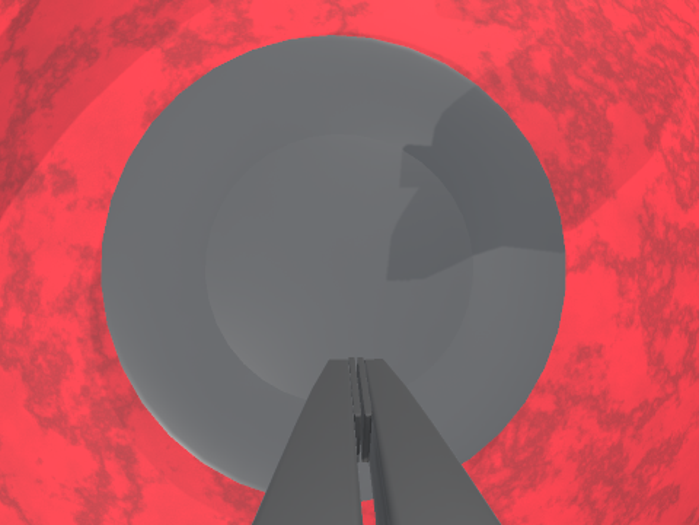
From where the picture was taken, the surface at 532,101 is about 20.3 centimetres away.
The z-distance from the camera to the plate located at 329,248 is 18.4 centimetres.
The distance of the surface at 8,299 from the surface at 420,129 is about 23.0 centimetres.
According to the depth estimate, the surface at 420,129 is 18.5 centimetres from the camera.
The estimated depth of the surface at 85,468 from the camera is 17.0 centimetres.
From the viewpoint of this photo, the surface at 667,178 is 21.5 centimetres away.
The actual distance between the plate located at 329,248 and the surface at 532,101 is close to 13.9 centimetres.
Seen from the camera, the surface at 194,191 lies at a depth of 17.2 centimetres.
